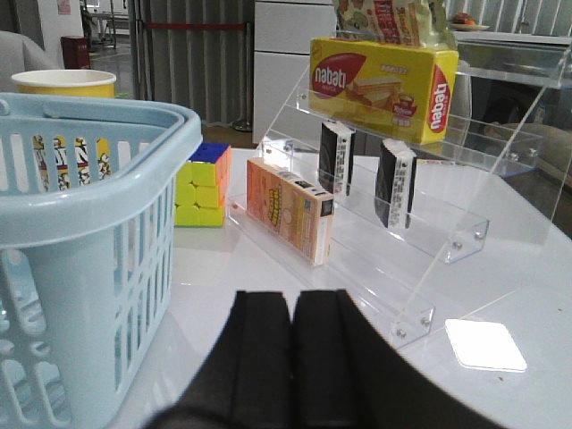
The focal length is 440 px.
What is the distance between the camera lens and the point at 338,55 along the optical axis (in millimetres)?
523

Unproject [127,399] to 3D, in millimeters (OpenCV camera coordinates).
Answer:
(-114, 143, 326)

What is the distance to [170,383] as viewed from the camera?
340mm

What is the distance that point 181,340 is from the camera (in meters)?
0.383

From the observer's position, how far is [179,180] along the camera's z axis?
0.547 metres

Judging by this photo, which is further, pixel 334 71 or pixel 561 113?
pixel 334 71

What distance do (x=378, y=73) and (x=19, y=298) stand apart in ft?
1.282

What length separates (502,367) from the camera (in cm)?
37.2

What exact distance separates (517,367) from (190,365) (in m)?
0.272

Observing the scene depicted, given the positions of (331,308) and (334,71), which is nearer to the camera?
(331,308)

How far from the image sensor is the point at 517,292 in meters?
0.478

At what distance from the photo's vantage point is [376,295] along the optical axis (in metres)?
0.459

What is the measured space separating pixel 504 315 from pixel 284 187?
0.263 meters

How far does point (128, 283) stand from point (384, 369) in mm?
234

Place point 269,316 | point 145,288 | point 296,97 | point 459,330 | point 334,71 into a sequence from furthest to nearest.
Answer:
point 296,97, point 334,71, point 459,330, point 145,288, point 269,316

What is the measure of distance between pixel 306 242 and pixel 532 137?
0.793ft

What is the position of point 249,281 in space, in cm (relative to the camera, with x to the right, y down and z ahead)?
(-3.6, 8.3, 47.0)

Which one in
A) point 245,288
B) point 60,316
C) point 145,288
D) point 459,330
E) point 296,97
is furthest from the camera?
point 296,97

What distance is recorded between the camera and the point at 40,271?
21.5 cm

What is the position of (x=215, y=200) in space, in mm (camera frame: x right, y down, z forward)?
(-86, -4, 561)

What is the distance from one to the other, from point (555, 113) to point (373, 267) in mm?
236

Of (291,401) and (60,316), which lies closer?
(291,401)

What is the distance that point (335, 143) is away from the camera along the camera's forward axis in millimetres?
476
